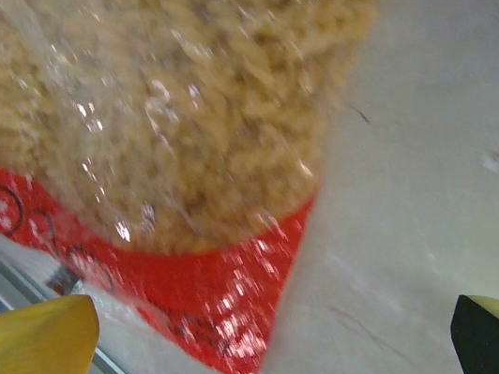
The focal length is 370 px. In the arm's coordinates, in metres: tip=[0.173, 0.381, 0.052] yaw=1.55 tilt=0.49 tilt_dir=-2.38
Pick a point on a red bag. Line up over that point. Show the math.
Red bag: pixel (182, 119)
Going straight down, the gripper lands at: (314, 264)
Offset right in the image ≈ -0.029 m
Offset up in the image ≈ 0.050 m
Image right, in the arm's axes = (cos(yaw), sin(yaw)) = (cos(1.55), sin(1.55)) = (0.021, 1.000)
Image up, in the arm's axes = (-sin(yaw), cos(yaw)) = (-1.000, 0.021)
Move = offset right × image right + offset up × image up = -0.029 × (0.021, 1.000) + 0.050 × (-1.000, 0.021) = (-0.051, -0.028) m
Goal = tip + move = (0.173, 0.381) + (-0.051, -0.028) = (0.122, 0.353) m
Distance to move = √((-0.051)² + (-0.028)²) = 0.058 m
Already lined up (within 0.02 m)? 0.058 ≥ 0.02, so no
